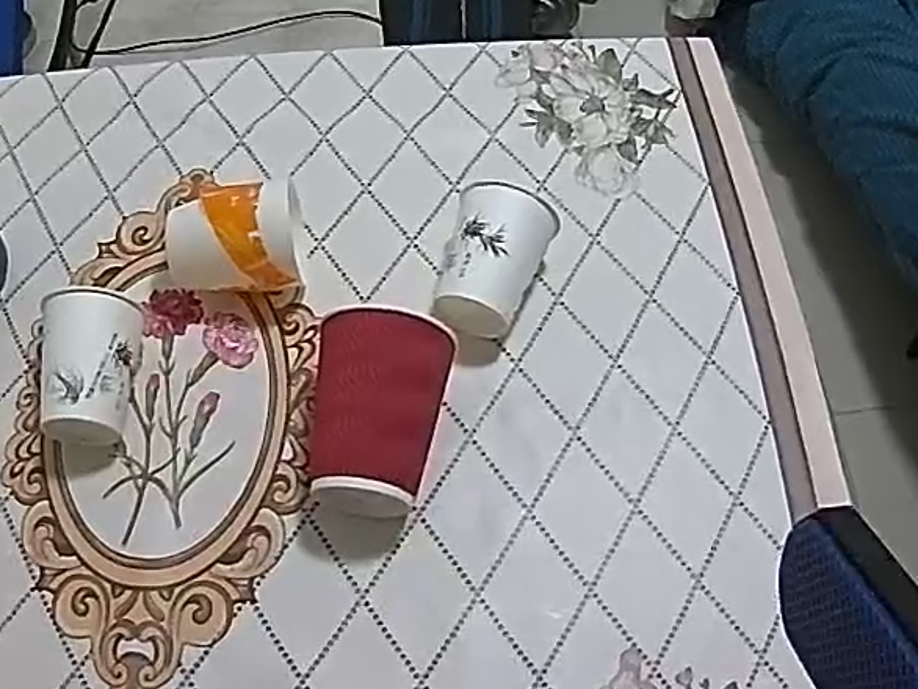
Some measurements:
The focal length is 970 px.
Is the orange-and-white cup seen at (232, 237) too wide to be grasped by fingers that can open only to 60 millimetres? Yes.
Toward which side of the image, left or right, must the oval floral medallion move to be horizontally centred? Right.
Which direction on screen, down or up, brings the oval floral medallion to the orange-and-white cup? Up.
